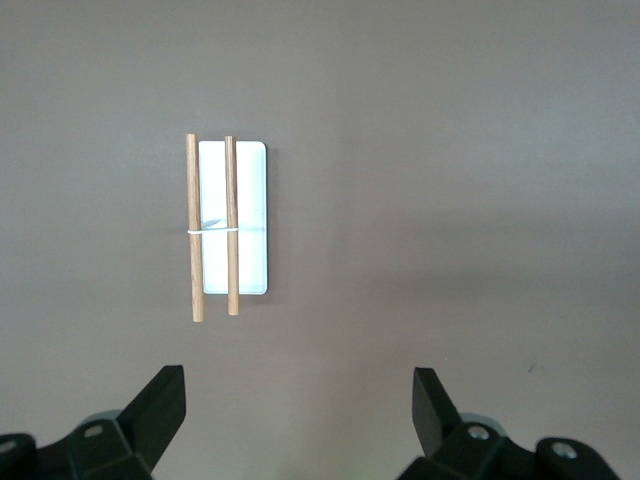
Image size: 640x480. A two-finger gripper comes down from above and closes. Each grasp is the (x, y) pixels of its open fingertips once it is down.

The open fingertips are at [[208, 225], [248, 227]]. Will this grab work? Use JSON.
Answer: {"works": true}

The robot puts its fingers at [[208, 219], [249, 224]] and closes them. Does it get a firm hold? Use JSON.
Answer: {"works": true}

